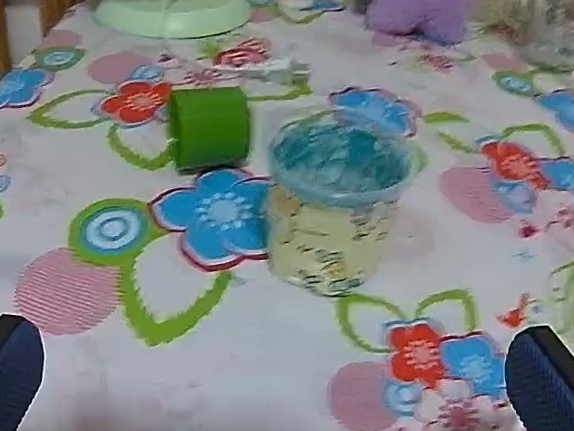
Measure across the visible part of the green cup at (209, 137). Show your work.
True span ≈ 5.3 cm
Edges: (209, 86), (209, 171)
Span in pixels = 171 - 86 = 85 px
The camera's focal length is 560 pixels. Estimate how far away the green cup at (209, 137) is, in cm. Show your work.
Distance from the camera = focal length · true span / span in pixels = 560 · 5.3 / 85 = 34.9 cm
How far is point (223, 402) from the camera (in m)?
0.223
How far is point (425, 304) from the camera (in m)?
0.278
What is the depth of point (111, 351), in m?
0.239
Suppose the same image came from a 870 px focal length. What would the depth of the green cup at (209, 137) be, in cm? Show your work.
Distance from the camera = focal length · true span / span in pixels = 870 · 5.3 / 85 = 54.2 cm
